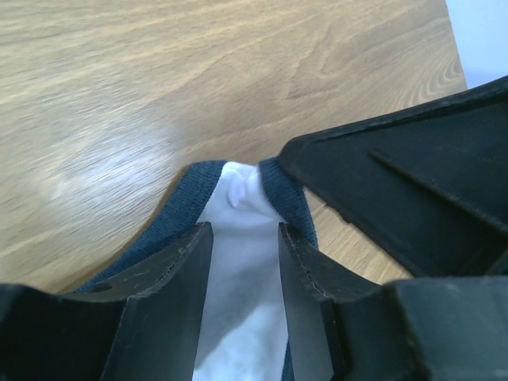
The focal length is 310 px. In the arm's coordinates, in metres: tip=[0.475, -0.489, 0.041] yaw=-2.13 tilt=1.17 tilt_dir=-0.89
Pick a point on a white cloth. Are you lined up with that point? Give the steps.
White cloth: at (244, 329)
Spot straight below the gripper: (244, 228)
Offset right in the image ≈ 0.006 m
Offset up in the image ≈ -0.049 m
Image right, in the arm's axes = (cos(yaw), sin(yaw)) = (cos(-2.13), sin(-2.13)) = (-0.531, -0.848)
Image up, in the arm's axes = (-sin(yaw), cos(yaw)) = (0.848, -0.531)
Move = offset right × image right + offset up × image up = 0.006 × (-0.531, -0.848) + (-0.049) × (0.848, -0.531) = (-0.045, 0.021) m
Target = tip + move = (0.475, -0.489) + (-0.045, 0.021) = (0.430, -0.468) m
Distance to move = √((-0.045)² + 0.021²) = 0.050 m
Lined up (within 0.02 m)? 0.050 ≥ 0.02, so no
